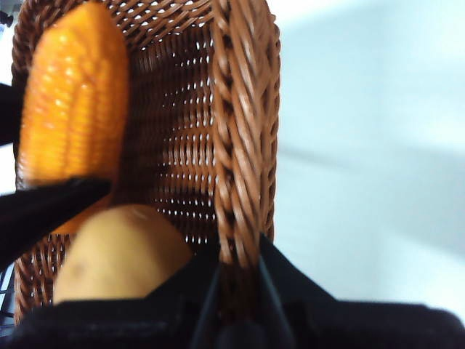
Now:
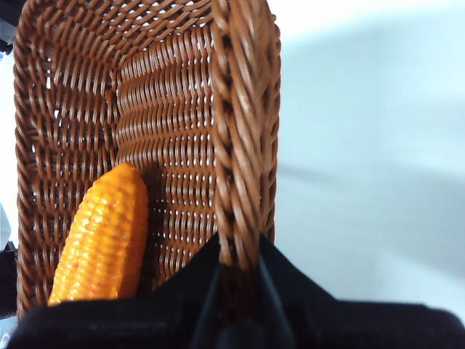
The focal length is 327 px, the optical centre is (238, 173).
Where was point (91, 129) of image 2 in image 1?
hidden
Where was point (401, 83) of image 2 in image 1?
[439, 31]
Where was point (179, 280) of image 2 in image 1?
on the gripper
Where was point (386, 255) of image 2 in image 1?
[421, 218]
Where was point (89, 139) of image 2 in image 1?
hidden
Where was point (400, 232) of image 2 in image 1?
[438, 194]
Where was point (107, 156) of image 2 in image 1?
hidden
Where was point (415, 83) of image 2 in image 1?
[455, 30]
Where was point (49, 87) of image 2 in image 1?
hidden
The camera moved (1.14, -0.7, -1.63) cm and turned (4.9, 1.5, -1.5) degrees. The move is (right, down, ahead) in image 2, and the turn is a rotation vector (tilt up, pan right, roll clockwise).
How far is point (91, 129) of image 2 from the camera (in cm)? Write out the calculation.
Match in image 1: hidden, so can't triangulate
Depth by eye ≈ 23.6 cm
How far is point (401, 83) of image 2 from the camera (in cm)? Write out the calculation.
Match in image 1: (439, 31)
Lens distortion: small
Without the rotation = (439, 31) rotated by (-4.9, -1.5, 1.5) degrees = (424, 70)
Disparity in x = 424 - 401 = 23 px
Pixels from centre = 424 - 238 = 186 px
Depth = (focal length * move right - pixels from centre * move ahead) / disparity = (327 * 1.14 - 186 * (-1.63)) / 23 = (372.78 - (-303.18)) / 23 = 675.96 / 23 = 29.4 cm
